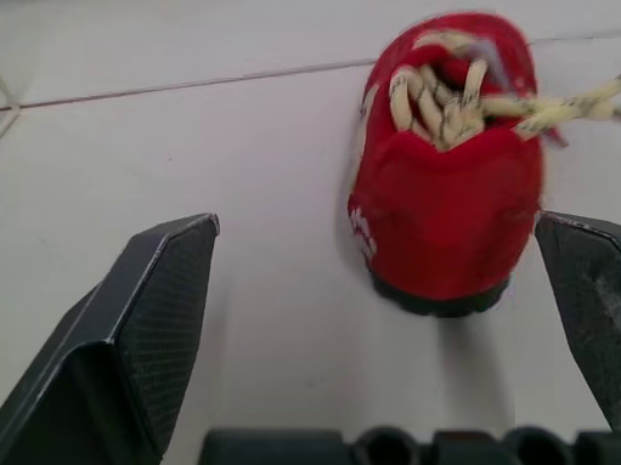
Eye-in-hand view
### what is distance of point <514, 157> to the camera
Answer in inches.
4.4 inches or so.

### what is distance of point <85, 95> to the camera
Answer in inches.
10.8 inches or so.

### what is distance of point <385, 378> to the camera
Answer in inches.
5.3 inches or so.

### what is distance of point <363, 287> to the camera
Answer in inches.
6.1 inches or so.

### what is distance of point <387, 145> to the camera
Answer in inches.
4.8 inches or so.

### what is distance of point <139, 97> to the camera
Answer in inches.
10.3 inches or so.

